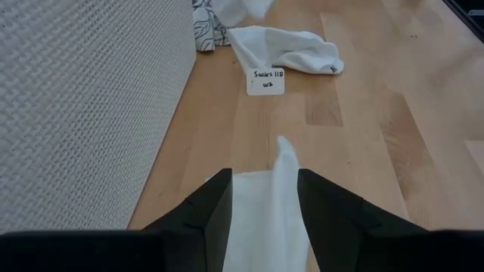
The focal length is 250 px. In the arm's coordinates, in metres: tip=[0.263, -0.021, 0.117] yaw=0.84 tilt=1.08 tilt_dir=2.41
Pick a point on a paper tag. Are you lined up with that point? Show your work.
Paper tag: at (266, 81)
Where the gripper would land if it went straight down: (257, 251)
Error right in the image ~ 0.019 m
Error up in the image ~ 0.210 m
Image right, in the arm's axes = (cos(yaw), sin(yaw)) = (cos(0.84), sin(0.84)) = (0.667, 0.745)
Image up, in the arm's axes = (-sin(yaw), cos(yaw)) = (-0.745, 0.667)
Move = error right * image right + error up * image up = 0.019 * (0.667, 0.745) + 0.210 * (-0.745, 0.667) = (-0.144, 0.154) m
New position = tip + move = (0.263, -0.021) + (-0.144, 0.154) = (0.119, 0.133) m
Distance to move = sqrt((-0.144)**2 + 0.154**2) = 0.211 m
Lined up (within 0.02 m)? 0.211 >= 0.02, so no
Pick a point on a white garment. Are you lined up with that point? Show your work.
White garment: at (265, 220)
Where the gripper would land if it went straight down: (257, 251)
Error right in the image ~ 0.008 m
Error up in the image ~ 0.027 m
Image right, in the arm's axes = (cos(yaw), sin(yaw)) = (cos(0.84), sin(0.84)) = (0.667, 0.745)
Image up, in the arm's axes = (-sin(yaw), cos(yaw)) = (-0.745, 0.667)
Move = error right * image right + error up * image up = 0.008 * (0.667, 0.745) + 0.027 * (-0.745, 0.667) = (-0.015, 0.024) m
New position = tip + move = (0.263, -0.021) + (-0.015, 0.024) = (0.248, 0.003) m
Distance to move = sqrt((-0.015)**2 + 0.024**2) = 0.028 m
Lined up (within 0.02 m)? 0.028 >= 0.02, so no
